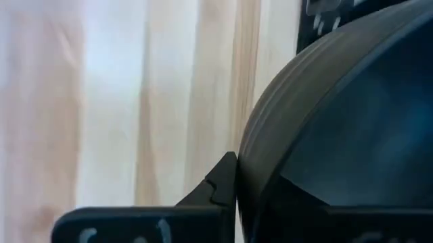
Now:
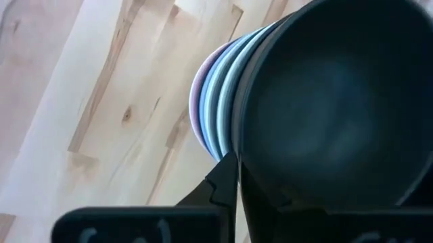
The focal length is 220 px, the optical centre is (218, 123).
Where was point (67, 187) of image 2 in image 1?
out of view
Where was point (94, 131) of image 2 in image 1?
out of view
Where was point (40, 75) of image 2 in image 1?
out of view
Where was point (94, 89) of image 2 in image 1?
out of view
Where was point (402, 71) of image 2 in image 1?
out of view
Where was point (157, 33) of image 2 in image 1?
out of view
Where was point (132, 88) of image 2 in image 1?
out of view
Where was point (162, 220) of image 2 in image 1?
on the gripper
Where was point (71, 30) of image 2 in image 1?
out of view
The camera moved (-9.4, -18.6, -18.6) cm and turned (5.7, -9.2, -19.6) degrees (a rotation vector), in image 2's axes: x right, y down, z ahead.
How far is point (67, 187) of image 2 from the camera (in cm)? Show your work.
In image 1: out of view, so can't triangulate
Depth by eye ≈ 27.7 cm
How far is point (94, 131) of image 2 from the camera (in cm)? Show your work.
In image 1: out of view, so can't triangulate
Depth by eye ≈ 27.6 cm
